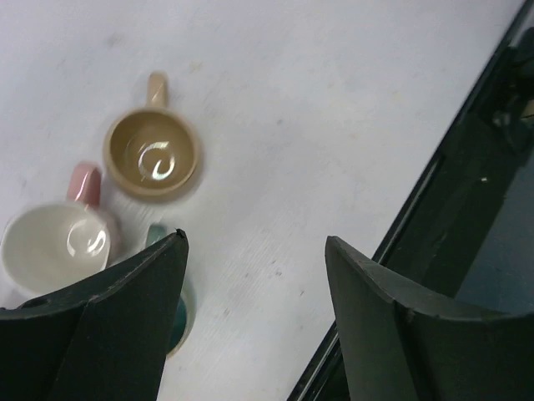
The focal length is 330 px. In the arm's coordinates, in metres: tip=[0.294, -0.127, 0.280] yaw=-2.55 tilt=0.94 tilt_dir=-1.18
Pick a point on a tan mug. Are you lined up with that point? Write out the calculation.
Tan mug: at (152, 154)
Going straight down, the gripper lands at: (207, 223)
Offset right in the image ~ -0.067 m
Offset up in the image ~ 0.082 m
Image right, in the arm's axes = (cos(yaw), sin(yaw)) = (cos(-2.55), sin(-2.55)) = (-0.830, -0.558)
Image up, in the arm's axes = (-sin(yaw), cos(yaw)) = (0.558, -0.830)
Move = offset right * image right + offset up * image up = -0.067 * (-0.830, -0.558) + 0.082 * (0.558, -0.830) = (0.101, -0.031) m
New position = tip + move = (0.294, -0.127) + (0.101, -0.031) = (0.395, -0.158) m
Distance to move = sqrt(0.101**2 + (-0.031)**2) = 0.106 m
Lined up (within 0.02 m)? 0.106 >= 0.02, so no
